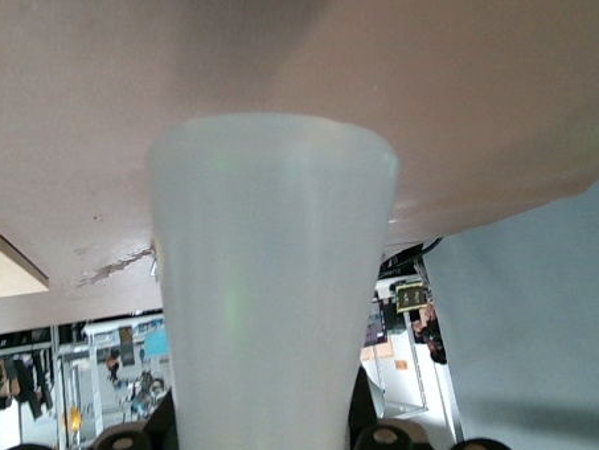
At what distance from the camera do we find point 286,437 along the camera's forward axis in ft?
0.379

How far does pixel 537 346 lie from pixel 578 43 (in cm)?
165.4

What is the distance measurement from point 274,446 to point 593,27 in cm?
28.2

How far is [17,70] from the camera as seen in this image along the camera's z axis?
224 millimetres

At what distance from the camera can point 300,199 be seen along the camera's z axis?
0.109 meters

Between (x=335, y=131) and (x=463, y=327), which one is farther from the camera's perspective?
(x=463, y=327)

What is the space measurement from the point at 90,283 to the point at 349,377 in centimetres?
90.6

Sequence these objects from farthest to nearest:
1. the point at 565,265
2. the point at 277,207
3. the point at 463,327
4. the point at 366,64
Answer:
1. the point at 463,327
2. the point at 565,265
3. the point at 366,64
4. the point at 277,207

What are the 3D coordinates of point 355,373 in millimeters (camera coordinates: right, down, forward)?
(14, 37, 128)

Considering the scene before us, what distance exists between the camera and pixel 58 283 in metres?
0.867

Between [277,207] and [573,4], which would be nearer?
[277,207]

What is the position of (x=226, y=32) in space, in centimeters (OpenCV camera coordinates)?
(-3.2, -8.5, 22.2)

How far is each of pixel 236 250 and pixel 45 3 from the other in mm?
138

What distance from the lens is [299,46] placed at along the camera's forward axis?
24.4 cm

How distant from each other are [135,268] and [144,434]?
769mm

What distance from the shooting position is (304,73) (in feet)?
0.893

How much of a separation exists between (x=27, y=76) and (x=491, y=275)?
6.152 ft

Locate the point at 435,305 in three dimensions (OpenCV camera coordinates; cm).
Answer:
(59.7, 35.0, 225.1)

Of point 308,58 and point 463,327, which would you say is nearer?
point 308,58

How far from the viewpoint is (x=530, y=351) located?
1.755 metres

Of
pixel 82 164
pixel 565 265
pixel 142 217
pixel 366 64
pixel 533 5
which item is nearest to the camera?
pixel 533 5

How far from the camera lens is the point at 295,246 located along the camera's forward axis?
0.111 m

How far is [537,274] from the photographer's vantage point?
66.08 inches
